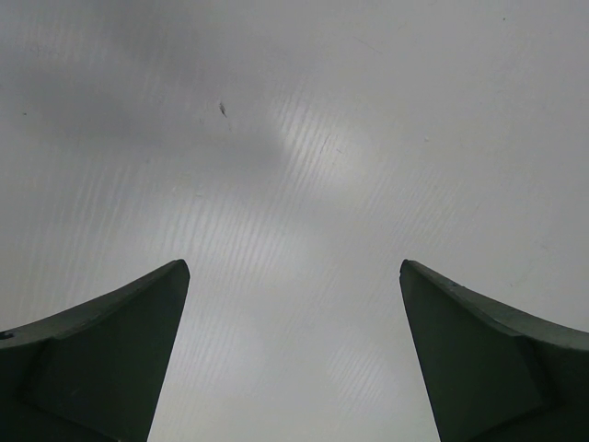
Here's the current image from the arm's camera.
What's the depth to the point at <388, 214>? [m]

0.251 metres

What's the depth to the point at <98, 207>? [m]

0.200 metres

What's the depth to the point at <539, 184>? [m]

0.277 metres

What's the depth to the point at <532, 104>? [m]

0.245 metres

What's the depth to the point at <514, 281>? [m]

0.315 metres

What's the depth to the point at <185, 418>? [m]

0.281 metres

